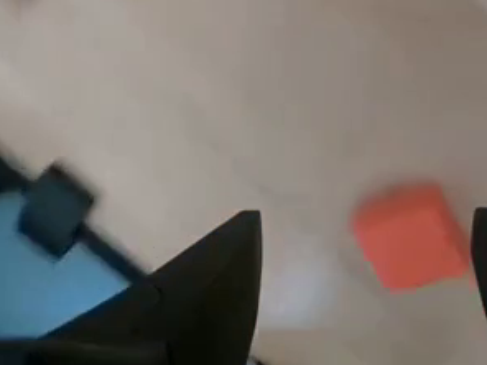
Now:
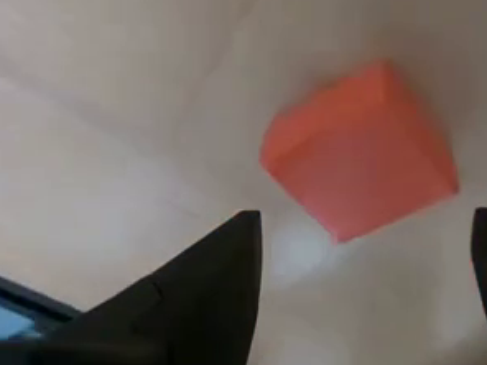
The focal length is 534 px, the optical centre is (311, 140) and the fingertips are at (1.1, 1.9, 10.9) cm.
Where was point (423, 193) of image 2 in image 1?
[451, 265]
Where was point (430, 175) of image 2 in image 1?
[452, 256]
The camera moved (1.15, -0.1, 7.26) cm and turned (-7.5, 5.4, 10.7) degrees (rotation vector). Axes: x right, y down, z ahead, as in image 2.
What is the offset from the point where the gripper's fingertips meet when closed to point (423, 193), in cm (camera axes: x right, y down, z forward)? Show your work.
In image 1: (451, 265)
Lens distortion: small
Corrected for the turn = (451, 265) rotated by (7.5, -5.4, -10.7) degrees = (410, 169)
Shift in y = 169 - 193 = -24 px
Pixels from centre = 169 - 140 = 29 px
Depth = (focal length × move down - pixels from centre × move ahead) / shift = (534 × (-0.1) - 29 × 7.26) / (-24) = (-53.4 - 210.54) / (-24) = -263.94 / (-24) = 11.0 cm
Right of the camera = (x - centre x) × depth / focal length = (423 - 311) × 11.0 / 534 = 2.3 cm
Down from the camera = (y - centre y) × depth / focal length = (193 - 140) × 11.0 / 534 = 1.1 cm
Offset = (right, down, depth) - fingertips = (2.3, 1.1, 11.0) - (1.1, 1.9, 10.9) = (1.2, -0.8, 0.1) cm
Between the fingers? yes
